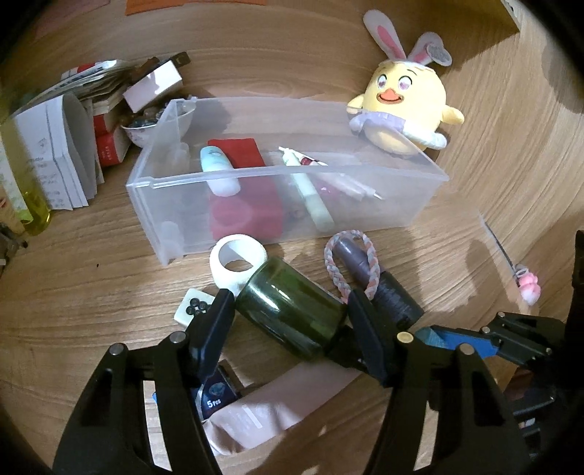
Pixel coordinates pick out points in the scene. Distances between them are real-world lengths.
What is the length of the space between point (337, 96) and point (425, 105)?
0.17 meters

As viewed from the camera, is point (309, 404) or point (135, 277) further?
point (135, 277)

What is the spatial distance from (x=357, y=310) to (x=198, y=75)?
35.9 centimetres

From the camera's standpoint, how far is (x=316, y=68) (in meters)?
0.30

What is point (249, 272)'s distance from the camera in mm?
134

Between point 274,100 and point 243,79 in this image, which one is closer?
point 274,100

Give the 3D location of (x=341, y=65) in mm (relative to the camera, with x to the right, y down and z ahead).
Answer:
(90, -307, 310)

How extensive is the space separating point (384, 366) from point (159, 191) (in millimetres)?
132

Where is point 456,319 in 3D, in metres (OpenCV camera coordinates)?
(0.155, 0.078, 0.158)

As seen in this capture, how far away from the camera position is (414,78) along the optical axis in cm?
24.4

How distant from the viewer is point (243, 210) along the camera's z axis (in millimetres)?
140

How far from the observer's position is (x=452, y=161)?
32.1 centimetres

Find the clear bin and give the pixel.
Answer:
(292, 175)

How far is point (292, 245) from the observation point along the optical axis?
0.19m

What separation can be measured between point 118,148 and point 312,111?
251mm

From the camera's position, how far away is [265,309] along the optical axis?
11.0cm

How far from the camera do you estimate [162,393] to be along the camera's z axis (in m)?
0.04

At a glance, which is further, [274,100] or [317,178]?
[274,100]

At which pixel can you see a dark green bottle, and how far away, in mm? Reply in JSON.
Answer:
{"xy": [288, 310], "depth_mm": 109}
